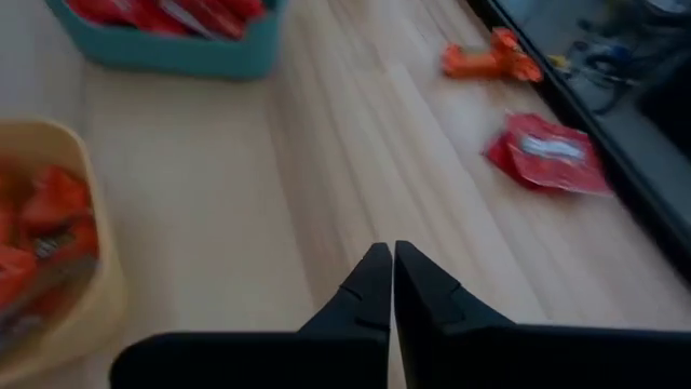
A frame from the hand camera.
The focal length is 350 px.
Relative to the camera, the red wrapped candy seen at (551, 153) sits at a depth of 0.282 m.
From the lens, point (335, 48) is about 0.321 m away.
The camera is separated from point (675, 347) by 0.035 m.
